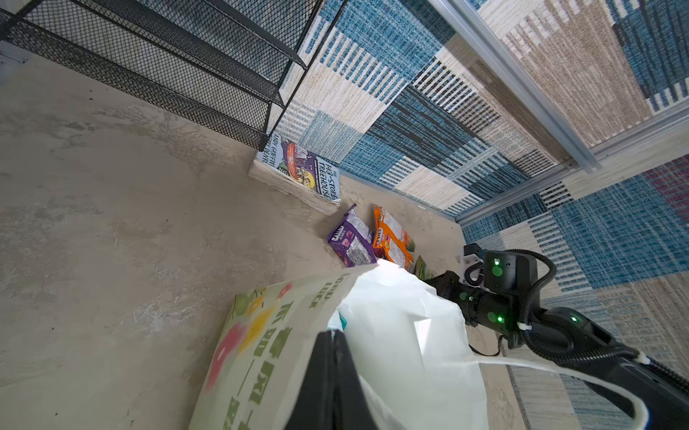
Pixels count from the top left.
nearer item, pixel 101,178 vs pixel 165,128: Pixel 101,178.
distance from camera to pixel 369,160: 0.668 m.
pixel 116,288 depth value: 0.300 m.
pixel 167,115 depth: 0.442 m.
